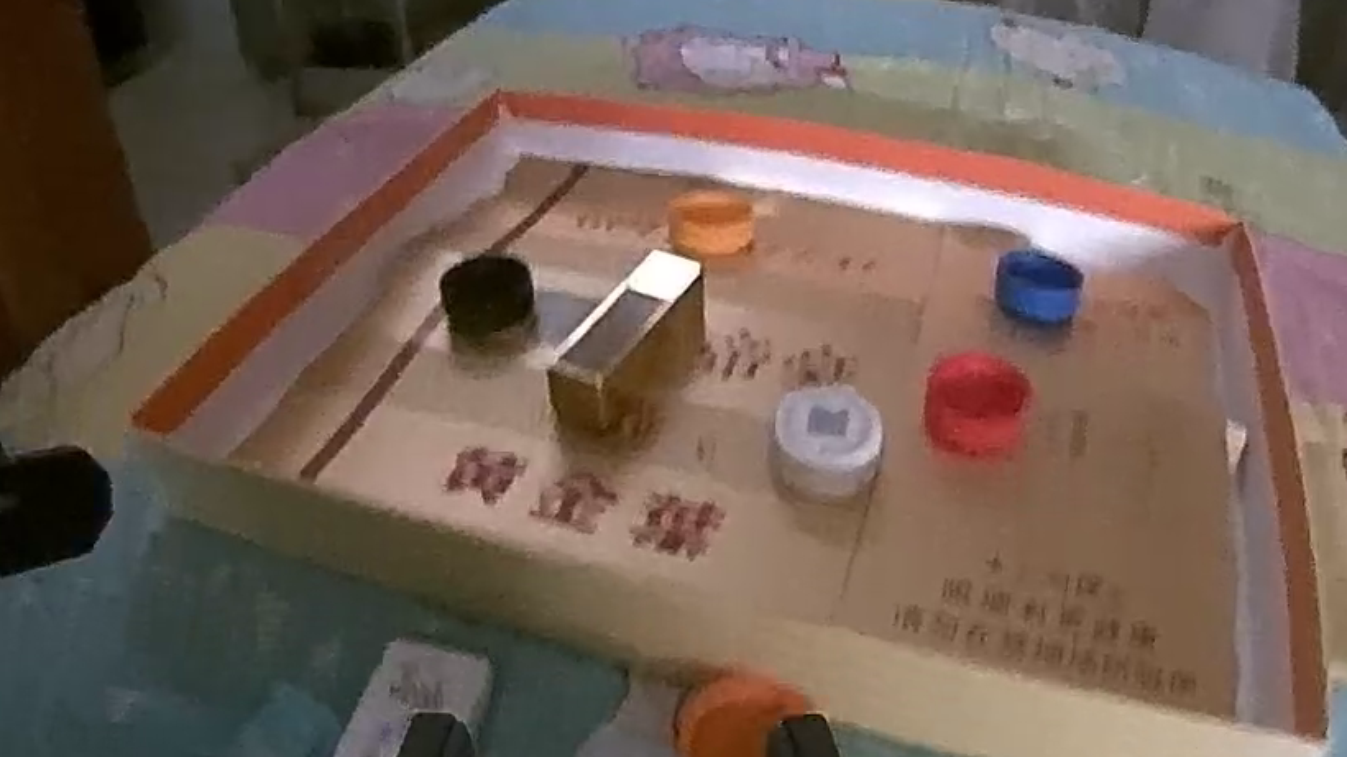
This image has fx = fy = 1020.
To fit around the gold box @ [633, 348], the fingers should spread 0.035 m.
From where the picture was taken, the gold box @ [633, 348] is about 0.282 m away.
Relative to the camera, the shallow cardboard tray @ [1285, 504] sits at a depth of 0.223 m.
